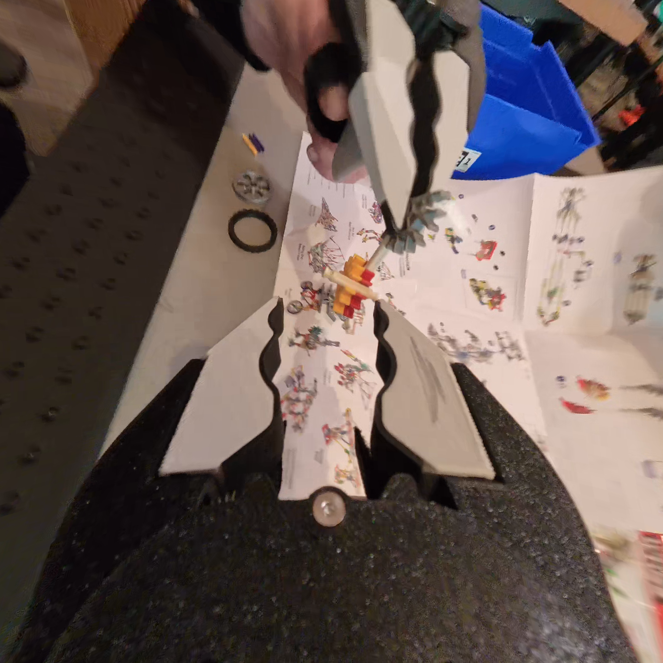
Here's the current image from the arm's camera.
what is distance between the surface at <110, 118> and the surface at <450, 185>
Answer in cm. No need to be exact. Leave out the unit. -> 36
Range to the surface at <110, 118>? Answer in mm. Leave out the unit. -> 230
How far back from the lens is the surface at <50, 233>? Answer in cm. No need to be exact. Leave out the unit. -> 19
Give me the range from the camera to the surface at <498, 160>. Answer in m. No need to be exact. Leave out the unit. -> 0.36
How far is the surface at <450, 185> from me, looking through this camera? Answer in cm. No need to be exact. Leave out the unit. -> 36
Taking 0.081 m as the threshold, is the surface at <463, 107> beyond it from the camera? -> yes
